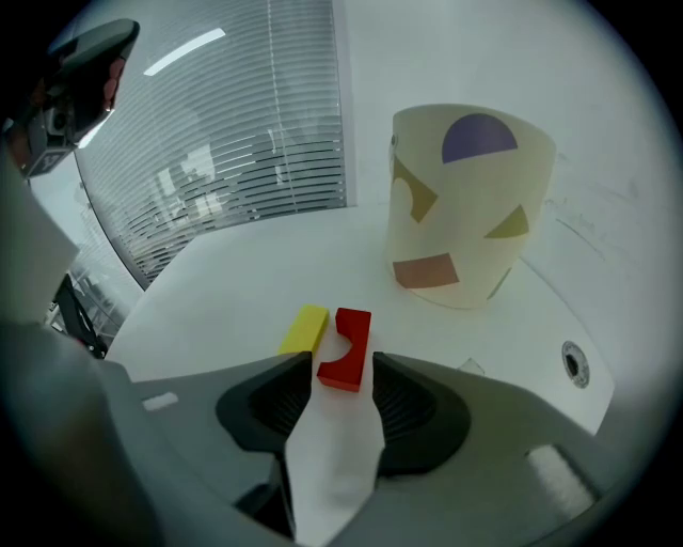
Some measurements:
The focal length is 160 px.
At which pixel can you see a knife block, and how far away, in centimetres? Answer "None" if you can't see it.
None
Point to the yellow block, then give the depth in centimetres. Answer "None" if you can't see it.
(303, 329), 14.3 centimetres
